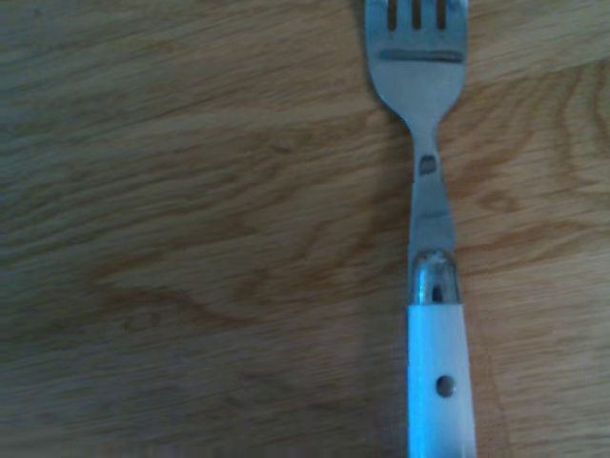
Q1. How far would I have to move to get from pixel (16, 170) to pixel (175, 178) in a straight line in cm?
A1. 4.1

Q2. From this vantage point, how far off is pixel (175, 178) in cm?
A2. 15.1

Q3. Please tell me the depth of pixel (552, 104) as seen from the camera. Answer in cm.
A3. 15.8

Q4. I'd like to know the distance between pixel (46, 268) and pixel (552, 104). Answer in cm.
A4. 14.1

Q5. Is it pixel (466, 385) or pixel (511, 31) that's farther from the camera?
A5. pixel (511, 31)

Q6. What's the depth to pixel (46, 268) in cm?
A6. 14.7

Q7. Length of the straight line joining pixel (511, 31) and pixel (466, 385) in cm?
A7. 9.7

Q8. what is distance of pixel (186, 204) to the camera
Answer in cm.
A8. 15.1

